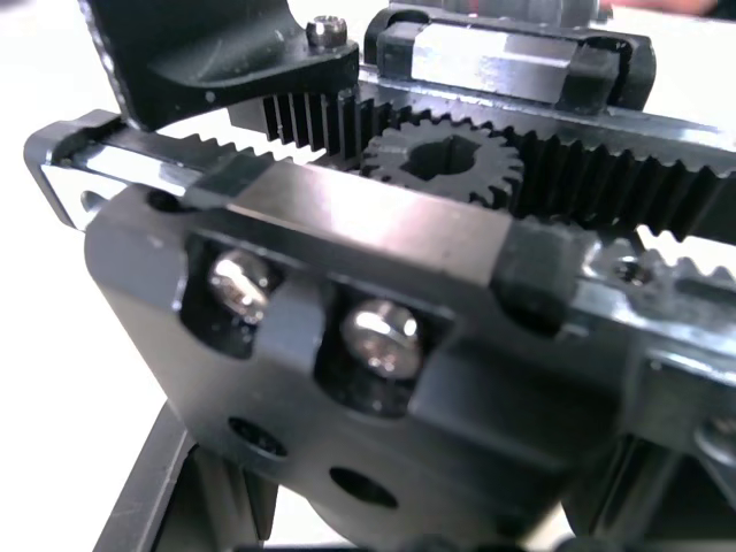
[request] How far does the surface at 60,154 lie from the point of view of this shot?
[reply] ~65 millimeters
[request] How far does the surface at 406,406 lie from the point of view of this shot?
[reply] ~54 millimeters
[request] How far does the surface at 288,108 lie from the point of view of this shot?
[reply] ~81 millimeters
